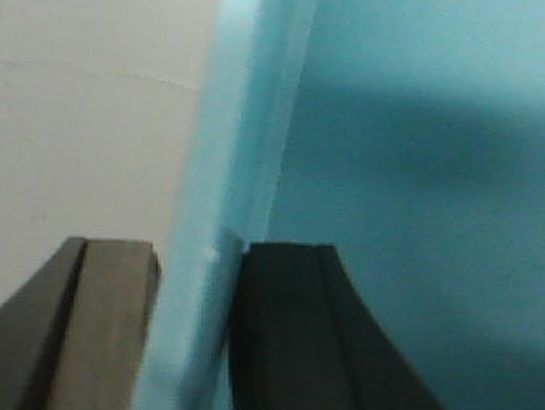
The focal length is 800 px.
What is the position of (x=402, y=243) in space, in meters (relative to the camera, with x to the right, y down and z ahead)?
(0.029, 0.008, 0.186)

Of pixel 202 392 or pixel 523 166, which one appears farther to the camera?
pixel 523 166

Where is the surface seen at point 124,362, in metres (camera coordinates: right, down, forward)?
(-0.017, 0.018, 0.091)

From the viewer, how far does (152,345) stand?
0.091m

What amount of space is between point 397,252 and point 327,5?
66mm

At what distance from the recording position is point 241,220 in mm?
121

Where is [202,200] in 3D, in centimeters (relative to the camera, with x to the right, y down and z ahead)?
(-0.9, 0.0, 10.1)

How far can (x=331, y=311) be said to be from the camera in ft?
0.323

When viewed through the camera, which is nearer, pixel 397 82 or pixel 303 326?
pixel 303 326

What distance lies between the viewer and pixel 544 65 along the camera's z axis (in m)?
0.185

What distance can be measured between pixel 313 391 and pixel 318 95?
0.416 feet

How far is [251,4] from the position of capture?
0.337ft

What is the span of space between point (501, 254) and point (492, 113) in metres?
0.031

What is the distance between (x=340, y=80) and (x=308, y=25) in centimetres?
1.8

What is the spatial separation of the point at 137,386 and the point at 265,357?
14mm

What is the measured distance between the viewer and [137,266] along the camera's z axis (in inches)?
4.16

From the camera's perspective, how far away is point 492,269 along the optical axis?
0.181 m

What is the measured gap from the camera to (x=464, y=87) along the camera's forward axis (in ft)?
0.613

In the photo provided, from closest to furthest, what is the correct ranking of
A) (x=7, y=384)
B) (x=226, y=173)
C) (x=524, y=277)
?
(x=7, y=384), (x=226, y=173), (x=524, y=277)

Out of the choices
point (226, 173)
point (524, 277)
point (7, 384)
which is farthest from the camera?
point (524, 277)

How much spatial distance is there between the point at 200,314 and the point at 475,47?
119 millimetres

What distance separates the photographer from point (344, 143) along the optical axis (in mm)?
196

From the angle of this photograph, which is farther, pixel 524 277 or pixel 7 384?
pixel 524 277
